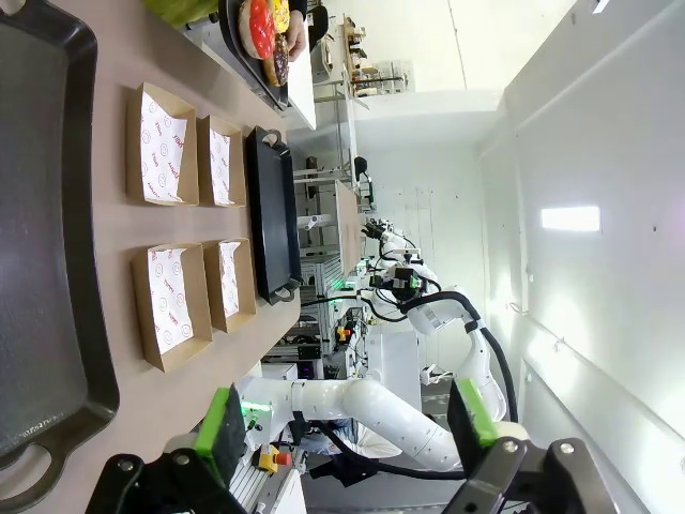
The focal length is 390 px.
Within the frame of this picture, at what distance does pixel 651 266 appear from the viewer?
1.841 metres

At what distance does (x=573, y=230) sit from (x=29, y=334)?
3.427 m

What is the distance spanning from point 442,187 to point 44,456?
4.872 metres

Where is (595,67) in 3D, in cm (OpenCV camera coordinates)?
(182.4, -139.5, 211.0)

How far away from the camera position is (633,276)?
6.704 ft

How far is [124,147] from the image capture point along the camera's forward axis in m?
0.388

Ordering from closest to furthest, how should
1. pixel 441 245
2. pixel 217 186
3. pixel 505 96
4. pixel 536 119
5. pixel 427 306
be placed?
1. pixel 217 186
2. pixel 427 306
3. pixel 536 119
4. pixel 505 96
5. pixel 441 245

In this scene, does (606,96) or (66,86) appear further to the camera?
(606,96)

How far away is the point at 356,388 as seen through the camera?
0.941m

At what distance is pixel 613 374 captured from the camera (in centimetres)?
223.8

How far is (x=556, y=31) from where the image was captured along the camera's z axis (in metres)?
2.534

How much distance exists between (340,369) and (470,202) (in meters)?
3.042

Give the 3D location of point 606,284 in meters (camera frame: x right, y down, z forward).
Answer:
(1.937, 0.161, 2.378)

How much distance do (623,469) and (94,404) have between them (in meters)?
3.048

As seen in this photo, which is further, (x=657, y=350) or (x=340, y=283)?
(x=340, y=283)

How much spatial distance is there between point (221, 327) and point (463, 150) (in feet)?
15.262

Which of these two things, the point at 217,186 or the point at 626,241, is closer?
the point at 217,186

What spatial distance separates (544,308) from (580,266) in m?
0.840

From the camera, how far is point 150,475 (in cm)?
8.5

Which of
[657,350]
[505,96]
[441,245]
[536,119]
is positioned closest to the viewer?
[657,350]

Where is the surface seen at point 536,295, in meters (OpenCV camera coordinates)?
(1.998, 0.336, 3.626)

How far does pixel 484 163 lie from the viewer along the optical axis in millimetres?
4444

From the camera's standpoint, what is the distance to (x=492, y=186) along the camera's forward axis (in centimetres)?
439.5
